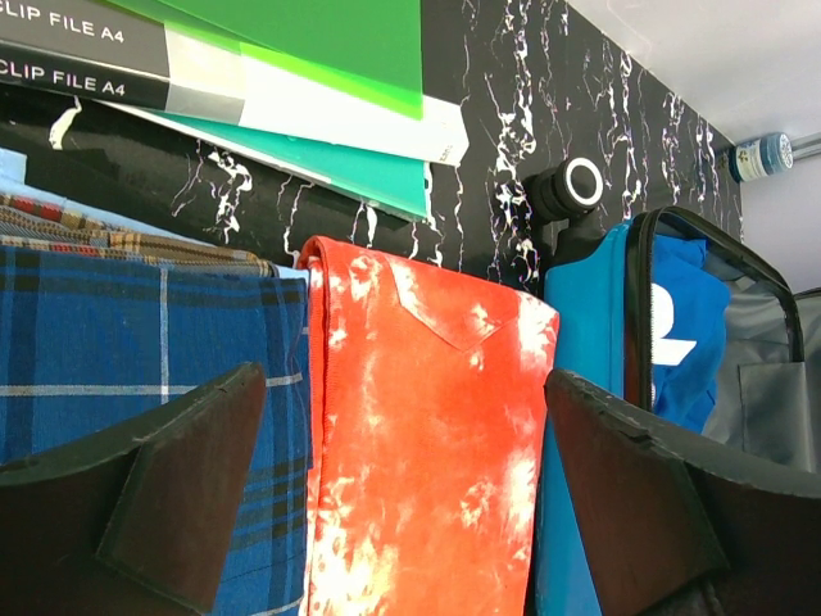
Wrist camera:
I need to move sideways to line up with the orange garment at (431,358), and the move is 15 mm right.
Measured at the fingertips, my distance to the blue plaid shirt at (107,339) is 128 mm.
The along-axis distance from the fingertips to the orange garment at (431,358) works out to 128 mm.
